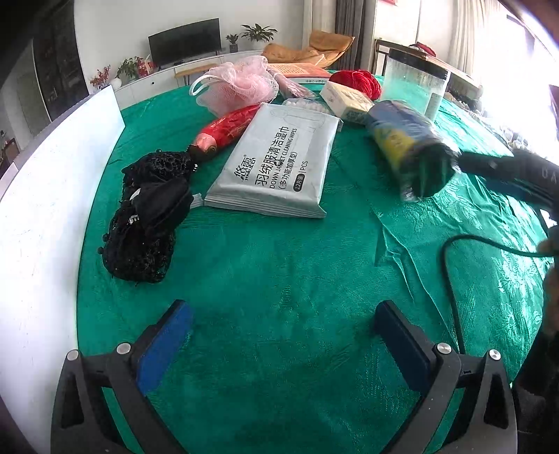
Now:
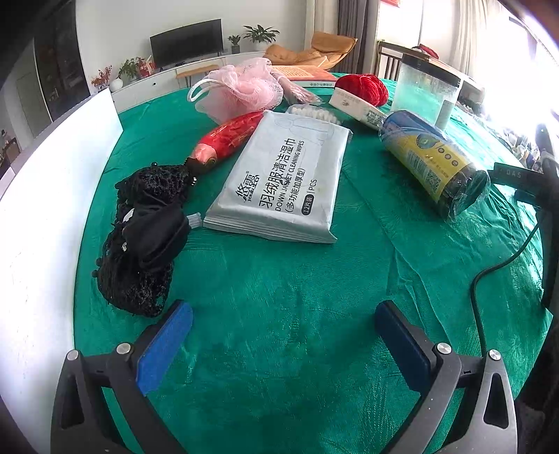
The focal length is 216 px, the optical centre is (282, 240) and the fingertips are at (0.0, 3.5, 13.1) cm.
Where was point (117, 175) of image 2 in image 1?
[121, 166]
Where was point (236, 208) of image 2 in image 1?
[234, 187]
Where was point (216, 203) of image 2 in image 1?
[216, 183]
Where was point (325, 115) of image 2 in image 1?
[318, 107]
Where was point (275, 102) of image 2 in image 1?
[270, 96]
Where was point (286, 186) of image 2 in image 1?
[279, 167]
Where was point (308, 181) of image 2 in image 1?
[300, 162]
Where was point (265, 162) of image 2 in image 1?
[261, 147]
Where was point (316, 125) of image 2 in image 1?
[308, 115]
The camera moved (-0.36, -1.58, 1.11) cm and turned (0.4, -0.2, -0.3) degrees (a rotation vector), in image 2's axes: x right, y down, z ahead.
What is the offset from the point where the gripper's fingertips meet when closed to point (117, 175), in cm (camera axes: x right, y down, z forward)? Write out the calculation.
Same point in image 1: (121, 166)
Lens distortion: too large to triangulate
Estimated depth ≈ 19.3 cm
Right of the camera ≈ -19.7 cm
Down from the camera ≈ -7.7 cm
From the fingertips = (right, down, depth) - fingertips = (-19.7, -7.7, 19.3) - (0.0, 3.5, 13.1) = (-19.7, -11.2, 6.2) cm
Would closing now pinch that exact spot? no
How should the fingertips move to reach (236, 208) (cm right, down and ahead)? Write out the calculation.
Same point in image 1: (234, 187)
Lens distortion: too large to triangulate
Estimated depth ≈ 13.6 cm
Right of the camera = (x - centre x) · depth / focal length = (236 - 282) · 13.6 / 216 = -2.9 cm
Down from the camera = (y - centre y) · depth / focal length = (208 - 240) · 13.6 / 216 = -2.0 cm
From the fingertips = (right, down, depth) - fingertips = (-2.9, -2.0, 13.6) - (0.0, 3.5, 13.1) = (-2.9, -5.5, 0.5) cm
Would closing now pinch that exact spot? no
